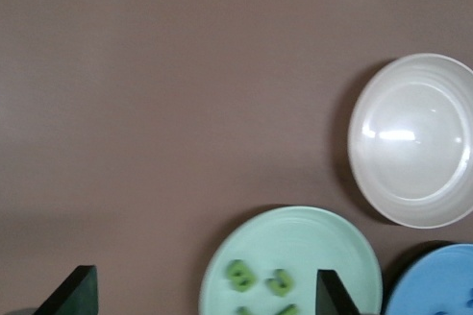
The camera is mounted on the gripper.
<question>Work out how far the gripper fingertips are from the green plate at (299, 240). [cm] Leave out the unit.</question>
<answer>26.3</answer>
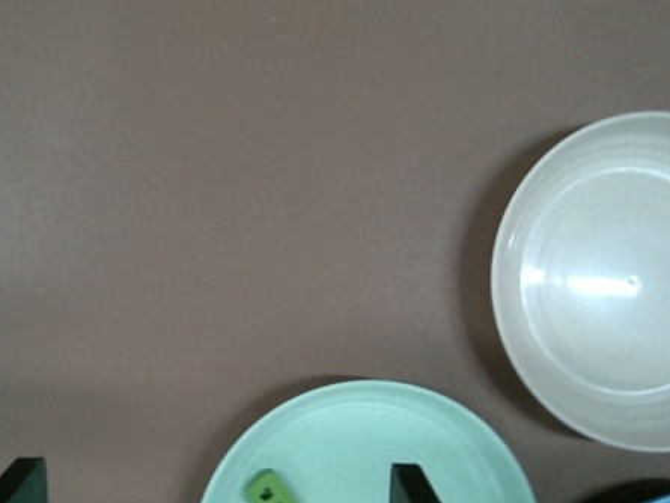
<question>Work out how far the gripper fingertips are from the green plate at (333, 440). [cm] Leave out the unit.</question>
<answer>19.4</answer>
